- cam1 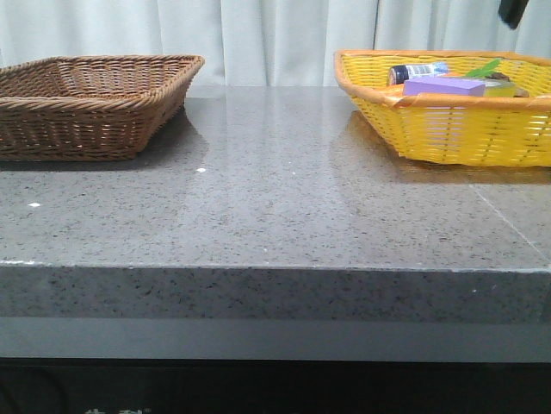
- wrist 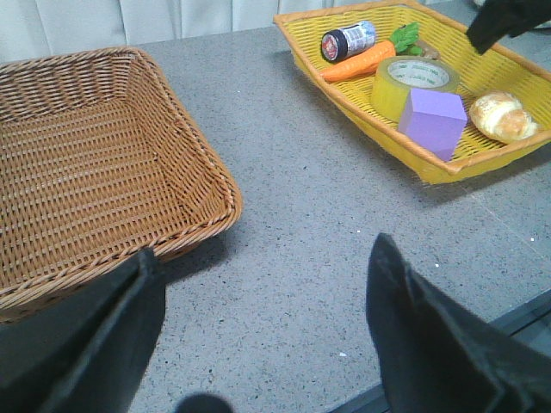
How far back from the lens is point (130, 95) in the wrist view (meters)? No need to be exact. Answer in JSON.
{"value_m": 0.55}
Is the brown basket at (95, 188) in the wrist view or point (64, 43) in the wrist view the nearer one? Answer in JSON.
{"value": "brown basket at (95, 188) in the wrist view"}
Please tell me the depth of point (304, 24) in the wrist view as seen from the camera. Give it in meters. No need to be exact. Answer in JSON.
{"value_m": 0.66}
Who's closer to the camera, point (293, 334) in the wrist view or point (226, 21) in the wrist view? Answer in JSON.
{"value": "point (293, 334) in the wrist view"}
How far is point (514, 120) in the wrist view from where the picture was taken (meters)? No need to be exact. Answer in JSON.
{"value_m": 0.52}
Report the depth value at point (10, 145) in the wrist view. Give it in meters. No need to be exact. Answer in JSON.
{"value_m": 0.48}
